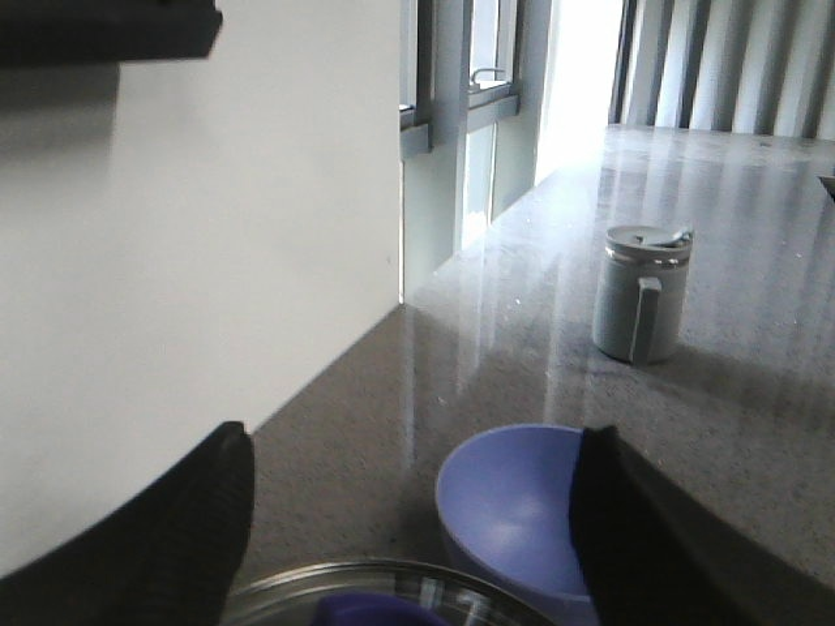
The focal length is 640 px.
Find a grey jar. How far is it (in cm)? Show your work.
Position in the image: (639, 305)
Opposite edges: (630, 362), (650, 226)
Size in pixels = sqrt((650 - 630)^2 + (362 - 226)^2) = 137 px
True size ≈ 14.3 cm
Depth = focal length * true size / size in pixels = 640 * 14.3 / 137 = 66.8 cm
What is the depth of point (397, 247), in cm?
74.2
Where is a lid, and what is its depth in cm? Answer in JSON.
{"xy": [636, 241], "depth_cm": 65.1}
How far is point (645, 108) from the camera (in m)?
2.193
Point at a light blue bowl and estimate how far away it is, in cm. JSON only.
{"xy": [502, 489], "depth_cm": 43.1}
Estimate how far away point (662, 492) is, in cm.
8.7
